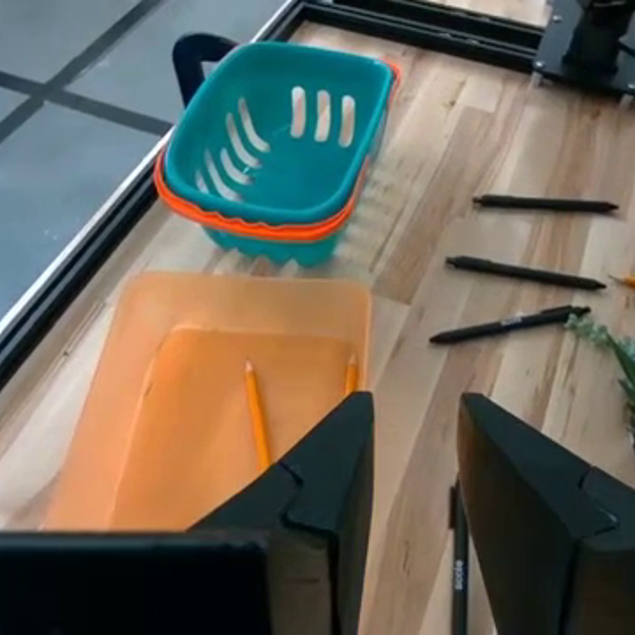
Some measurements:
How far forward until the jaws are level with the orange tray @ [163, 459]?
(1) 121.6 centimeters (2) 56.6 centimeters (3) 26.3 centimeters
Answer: (3) 26.3 centimeters
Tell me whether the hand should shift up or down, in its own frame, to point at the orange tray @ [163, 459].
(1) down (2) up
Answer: (1) down
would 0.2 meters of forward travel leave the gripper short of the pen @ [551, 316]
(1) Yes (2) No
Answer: (1) Yes
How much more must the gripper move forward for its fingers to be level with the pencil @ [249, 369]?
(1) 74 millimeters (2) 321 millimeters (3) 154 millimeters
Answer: (2) 321 millimeters
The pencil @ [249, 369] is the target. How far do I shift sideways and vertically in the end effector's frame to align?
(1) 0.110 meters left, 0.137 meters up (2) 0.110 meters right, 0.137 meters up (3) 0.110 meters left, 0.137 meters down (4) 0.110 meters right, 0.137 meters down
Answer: (3) 0.110 meters left, 0.137 meters down
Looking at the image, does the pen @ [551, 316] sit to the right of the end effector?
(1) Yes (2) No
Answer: (1) Yes
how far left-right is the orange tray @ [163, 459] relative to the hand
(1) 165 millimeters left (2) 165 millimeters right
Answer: (1) 165 millimeters left
